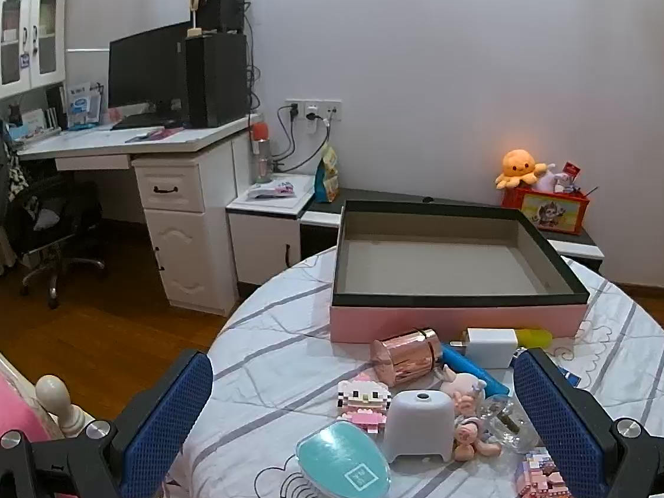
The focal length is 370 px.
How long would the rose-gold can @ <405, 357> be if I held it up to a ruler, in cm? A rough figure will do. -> approximately 6 cm
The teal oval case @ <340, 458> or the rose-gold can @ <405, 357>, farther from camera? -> the rose-gold can
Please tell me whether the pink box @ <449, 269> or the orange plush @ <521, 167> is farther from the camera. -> the orange plush
